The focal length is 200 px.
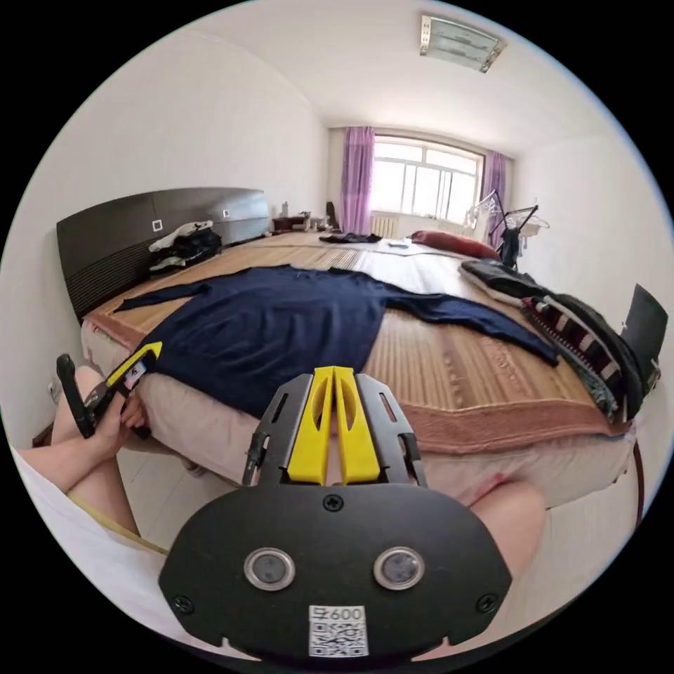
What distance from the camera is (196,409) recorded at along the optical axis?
0.279m

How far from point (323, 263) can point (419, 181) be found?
15.773ft

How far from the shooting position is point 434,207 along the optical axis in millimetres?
3761

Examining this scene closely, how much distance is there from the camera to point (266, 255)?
42.33 inches

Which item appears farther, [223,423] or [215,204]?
[215,204]

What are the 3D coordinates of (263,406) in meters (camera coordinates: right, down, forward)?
(-0.108, 0.088, 0.269)

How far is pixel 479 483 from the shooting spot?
6.98 inches

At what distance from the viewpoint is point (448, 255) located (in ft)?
3.624

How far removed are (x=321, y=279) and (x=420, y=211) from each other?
4881mm

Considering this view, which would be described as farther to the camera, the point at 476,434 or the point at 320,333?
the point at 320,333

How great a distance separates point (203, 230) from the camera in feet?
3.272

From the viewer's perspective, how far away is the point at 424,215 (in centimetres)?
395.4

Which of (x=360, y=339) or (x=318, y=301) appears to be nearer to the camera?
(x=360, y=339)

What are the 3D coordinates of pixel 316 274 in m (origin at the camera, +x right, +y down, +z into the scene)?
(-0.085, -0.281, 0.758)

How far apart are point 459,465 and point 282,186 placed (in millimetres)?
3702

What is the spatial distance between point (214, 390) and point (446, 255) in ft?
4.558

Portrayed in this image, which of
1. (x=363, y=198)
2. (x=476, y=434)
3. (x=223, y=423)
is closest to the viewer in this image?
(x=476, y=434)

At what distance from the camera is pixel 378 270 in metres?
0.835

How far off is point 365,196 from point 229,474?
525.0 cm

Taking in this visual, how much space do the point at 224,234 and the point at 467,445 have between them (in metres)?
2.410

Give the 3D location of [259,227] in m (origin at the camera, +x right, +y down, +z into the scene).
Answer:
(-1.037, -1.559, 2.245)

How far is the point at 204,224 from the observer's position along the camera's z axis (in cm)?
101.4

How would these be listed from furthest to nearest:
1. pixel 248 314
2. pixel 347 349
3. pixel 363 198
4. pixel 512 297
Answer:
pixel 363 198
pixel 512 297
pixel 248 314
pixel 347 349
